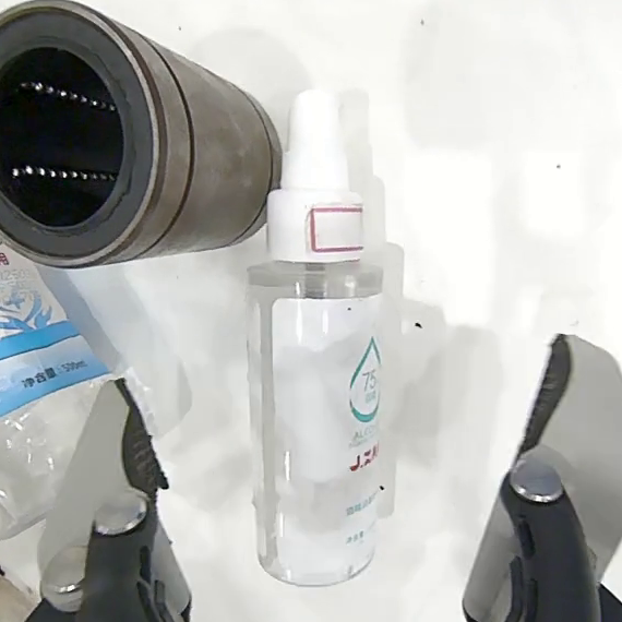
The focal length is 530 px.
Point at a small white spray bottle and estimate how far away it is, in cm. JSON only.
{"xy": [313, 300], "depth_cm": 11.9}
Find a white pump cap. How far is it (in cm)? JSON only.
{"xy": [313, 213], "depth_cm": 12.8}
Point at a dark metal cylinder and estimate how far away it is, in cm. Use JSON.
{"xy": [95, 144], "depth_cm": 13.7}
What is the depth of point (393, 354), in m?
0.17
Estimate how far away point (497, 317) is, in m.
0.16
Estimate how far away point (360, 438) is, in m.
0.13
